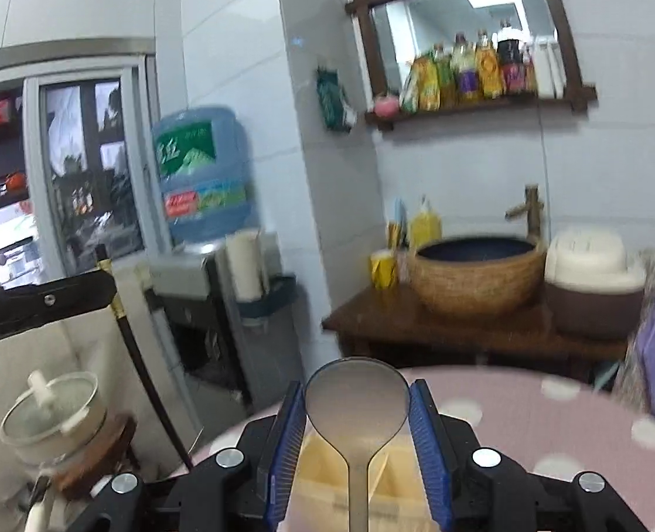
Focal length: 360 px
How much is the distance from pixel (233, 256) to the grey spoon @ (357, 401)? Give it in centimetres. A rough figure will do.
~82 centimetres

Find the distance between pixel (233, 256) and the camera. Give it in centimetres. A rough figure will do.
Somewhere near 90 centimetres.

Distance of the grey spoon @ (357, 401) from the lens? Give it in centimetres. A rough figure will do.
11 centimetres from the camera.

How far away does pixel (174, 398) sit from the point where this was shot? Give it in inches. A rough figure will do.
Looks like 44 inches.

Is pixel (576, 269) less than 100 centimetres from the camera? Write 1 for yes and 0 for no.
1

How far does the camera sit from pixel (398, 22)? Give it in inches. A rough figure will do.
42 inches.

